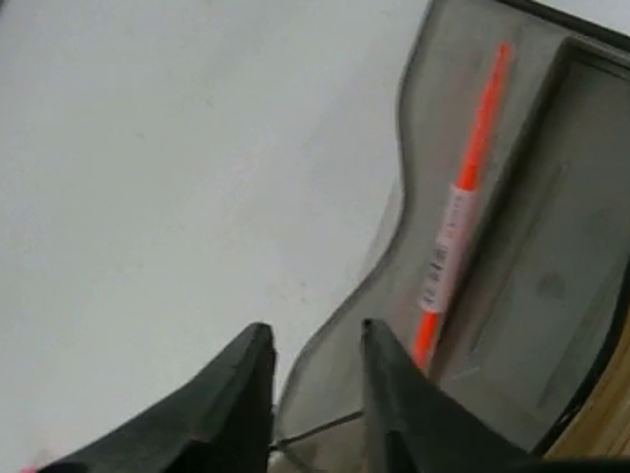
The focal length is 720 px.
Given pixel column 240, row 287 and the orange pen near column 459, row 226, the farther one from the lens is pixel column 240, row 287.
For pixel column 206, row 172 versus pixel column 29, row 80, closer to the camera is pixel column 206, row 172.
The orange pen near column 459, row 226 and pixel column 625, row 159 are 2.1 inches apart.
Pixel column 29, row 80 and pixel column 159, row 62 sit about 5.6 inches from each other.
